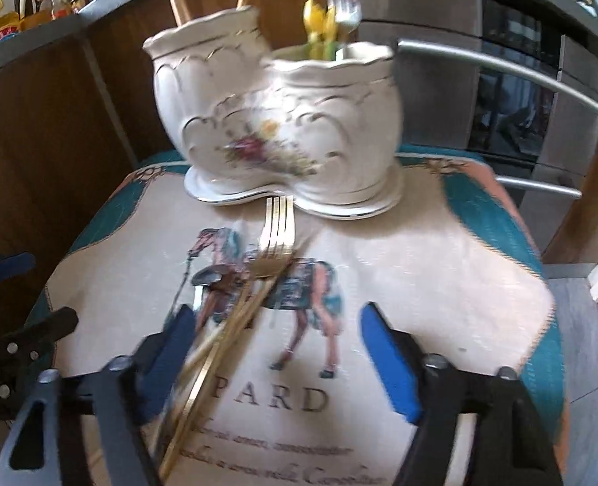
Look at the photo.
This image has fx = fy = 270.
Where in the image do you see a gold fork, and how far from the camera (in m)? column 275, row 242, 0.196 m
